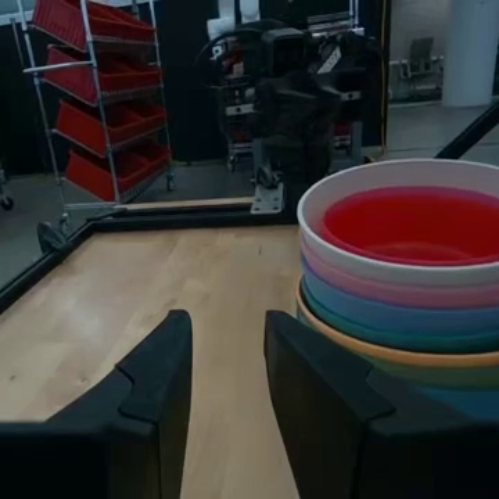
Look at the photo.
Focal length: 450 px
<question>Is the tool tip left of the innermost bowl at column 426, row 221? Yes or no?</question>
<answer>Yes</answer>
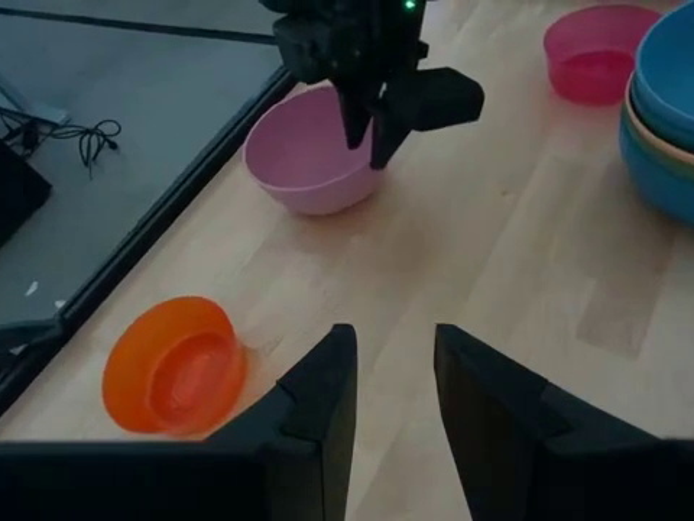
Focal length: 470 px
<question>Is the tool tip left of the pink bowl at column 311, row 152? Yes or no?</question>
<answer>No</answer>
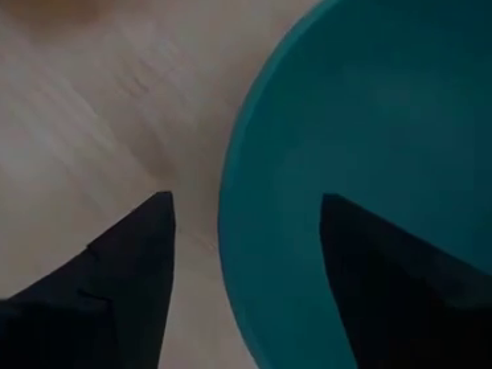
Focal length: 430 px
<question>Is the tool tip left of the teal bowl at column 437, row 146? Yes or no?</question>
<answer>Yes</answer>
